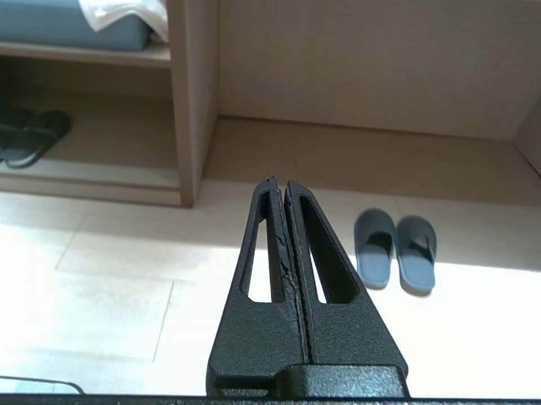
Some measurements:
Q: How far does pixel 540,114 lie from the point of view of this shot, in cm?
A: approximately 132.2 centimeters
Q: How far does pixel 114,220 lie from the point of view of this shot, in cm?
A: approximately 98.1 centimeters
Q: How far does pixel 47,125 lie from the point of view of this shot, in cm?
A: approximately 109.3 centimeters
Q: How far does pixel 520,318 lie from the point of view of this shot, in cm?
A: approximately 87.9 centimeters
